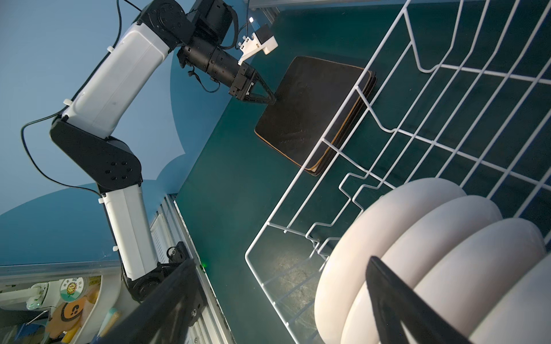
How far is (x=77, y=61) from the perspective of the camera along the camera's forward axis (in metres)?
0.455

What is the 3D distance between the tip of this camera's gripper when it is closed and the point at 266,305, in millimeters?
348

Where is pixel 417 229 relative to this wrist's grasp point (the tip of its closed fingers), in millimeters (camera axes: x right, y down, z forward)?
(102, -4, 44)

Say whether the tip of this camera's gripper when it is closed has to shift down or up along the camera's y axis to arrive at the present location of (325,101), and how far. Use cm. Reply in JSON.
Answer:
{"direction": "up", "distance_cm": 16.0}

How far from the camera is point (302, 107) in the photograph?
1.342 ft

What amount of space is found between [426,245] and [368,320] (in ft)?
0.206

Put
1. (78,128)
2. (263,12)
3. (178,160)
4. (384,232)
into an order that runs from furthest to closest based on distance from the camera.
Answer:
(178,160)
(263,12)
(78,128)
(384,232)

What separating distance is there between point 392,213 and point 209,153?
1.926 feet

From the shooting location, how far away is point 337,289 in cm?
15.5

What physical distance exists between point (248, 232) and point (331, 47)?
1.468ft

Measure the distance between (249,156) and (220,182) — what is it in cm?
12.4

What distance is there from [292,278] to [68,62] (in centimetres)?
66.9

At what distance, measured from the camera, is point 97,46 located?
464mm

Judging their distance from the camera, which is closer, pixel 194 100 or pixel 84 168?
pixel 84 168

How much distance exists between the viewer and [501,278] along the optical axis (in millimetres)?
108

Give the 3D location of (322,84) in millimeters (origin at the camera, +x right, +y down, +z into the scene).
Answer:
(96, -144, 391)

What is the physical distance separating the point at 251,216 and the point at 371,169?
280 mm

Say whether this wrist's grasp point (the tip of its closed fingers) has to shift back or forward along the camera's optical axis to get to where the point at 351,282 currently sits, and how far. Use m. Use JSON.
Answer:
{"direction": "forward", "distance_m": 0.054}

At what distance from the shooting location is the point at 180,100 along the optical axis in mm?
625

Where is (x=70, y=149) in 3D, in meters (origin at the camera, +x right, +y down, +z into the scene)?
(-0.291, -0.015, 0.273)

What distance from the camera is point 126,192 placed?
34.2 cm

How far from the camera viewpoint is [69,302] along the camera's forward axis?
668mm

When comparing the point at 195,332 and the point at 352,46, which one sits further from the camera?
the point at 195,332

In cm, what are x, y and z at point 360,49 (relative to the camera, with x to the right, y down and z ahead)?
(17.7, -21.9, 40.5)

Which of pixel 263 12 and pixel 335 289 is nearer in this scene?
pixel 335 289

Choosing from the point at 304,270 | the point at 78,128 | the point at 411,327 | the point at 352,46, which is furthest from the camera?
the point at 352,46

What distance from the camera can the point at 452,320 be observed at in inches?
4.39
